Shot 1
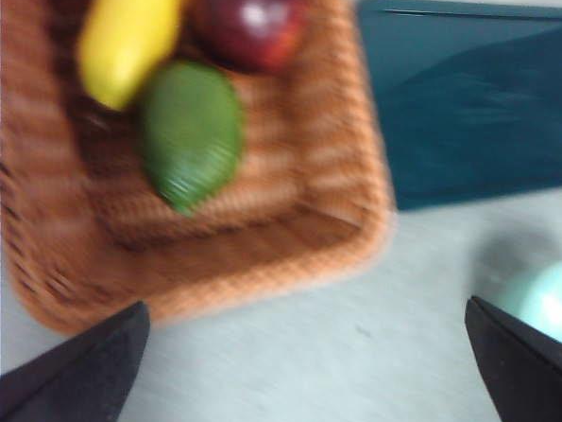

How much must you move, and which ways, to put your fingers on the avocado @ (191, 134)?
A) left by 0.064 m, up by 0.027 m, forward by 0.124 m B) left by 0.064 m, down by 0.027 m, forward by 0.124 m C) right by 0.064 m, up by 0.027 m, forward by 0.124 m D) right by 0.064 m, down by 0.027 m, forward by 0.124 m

A) left by 0.064 m, up by 0.027 m, forward by 0.124 m

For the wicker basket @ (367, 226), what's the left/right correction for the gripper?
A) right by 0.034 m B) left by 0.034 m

A) right by 0.034 m

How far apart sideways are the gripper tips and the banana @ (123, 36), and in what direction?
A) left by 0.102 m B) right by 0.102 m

A) left by 0.102 m

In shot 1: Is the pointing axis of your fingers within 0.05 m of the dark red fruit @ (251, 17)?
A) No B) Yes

A) No

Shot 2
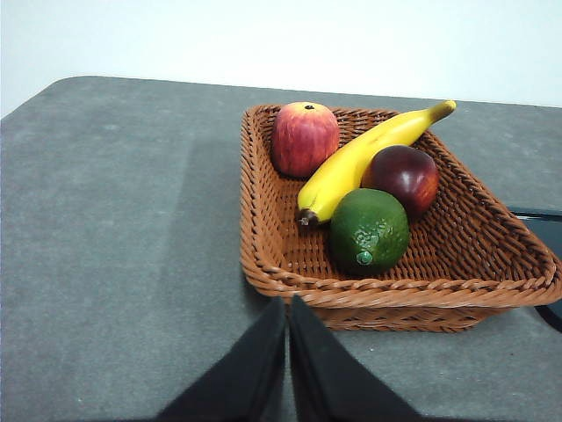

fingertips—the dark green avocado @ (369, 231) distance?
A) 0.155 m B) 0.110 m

A) 0.155 m

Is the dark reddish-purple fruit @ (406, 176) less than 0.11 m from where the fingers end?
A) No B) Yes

A) No

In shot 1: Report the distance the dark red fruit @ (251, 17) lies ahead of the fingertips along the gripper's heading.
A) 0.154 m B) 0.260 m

A) 0.154 m

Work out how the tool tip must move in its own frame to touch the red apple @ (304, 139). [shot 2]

Right by 0.015 m, up by 0.003 m, forward by 0.269 m

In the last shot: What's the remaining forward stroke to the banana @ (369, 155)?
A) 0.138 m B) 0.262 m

B) 0.262 m

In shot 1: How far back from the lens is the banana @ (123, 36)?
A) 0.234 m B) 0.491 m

A) 0.234 m

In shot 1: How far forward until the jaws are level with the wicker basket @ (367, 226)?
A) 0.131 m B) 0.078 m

A) 0.131 m

